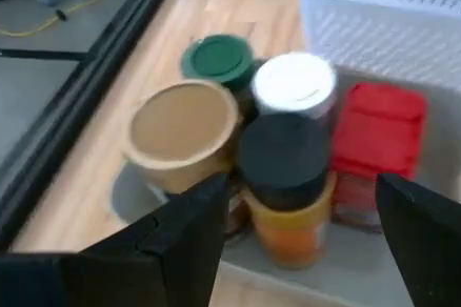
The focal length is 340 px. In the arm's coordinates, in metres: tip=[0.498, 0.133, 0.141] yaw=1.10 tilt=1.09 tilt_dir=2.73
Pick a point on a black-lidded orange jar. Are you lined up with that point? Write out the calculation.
Black-lidded orange jar: at (287, 187)
Going straight down, the gripper lands at: (313, 294)
Error right in the picture ≈ -0.007 m
Error up in the picture ≈ 0.021 m
Picture right, in the arm's axes = (cos(yaw), sin(yaw)) = (cos(1.10), sin(1.10)) = (0.454, 0.891)
Picture up, in the arm's axes = (-sin(yaw), cos(yaw)) = (-0.891, 0.454)
Move = error right * picture right + error up * picture up = -0.007 * (0.454, 0.891) + 0.021 * (-0.891, 0.454) = (-0.022, 0.003) m
Goal = tip + move = (0.498, 0.133) + (-0.022, 0.003) = (0.476, 0.136) m
Distance to move = sqrt((-0.022)^2 + 0.003^2) = 0.022 m
Lined up (within 0.02 m)? 0.022 >= 0.02, so no
